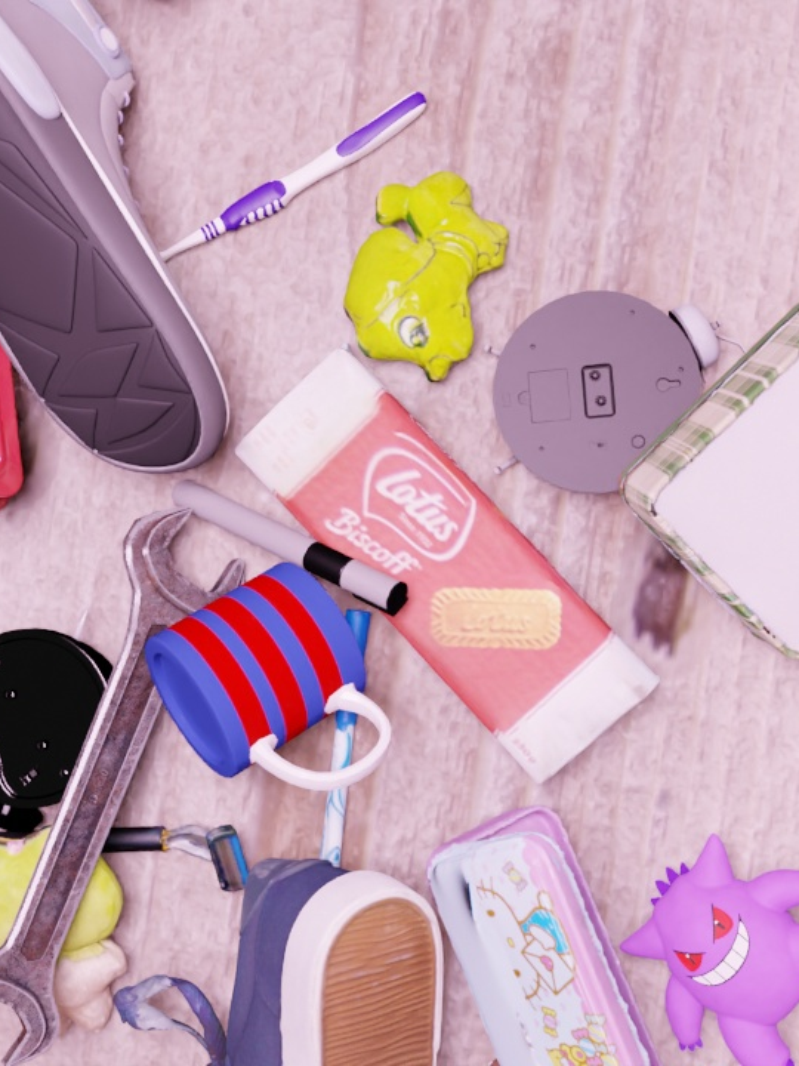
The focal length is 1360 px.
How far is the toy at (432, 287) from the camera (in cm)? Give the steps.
Edges: (453, 172), (384, 360)
Physical size ~ 9.8 cm
Size in the image = sqrt((453 - 384)**2 + (360 - 172)**2) = 200 px
Depth = focal length * physical size / size in the image = 1360 * 9.8 / 200 = 66.6 cm
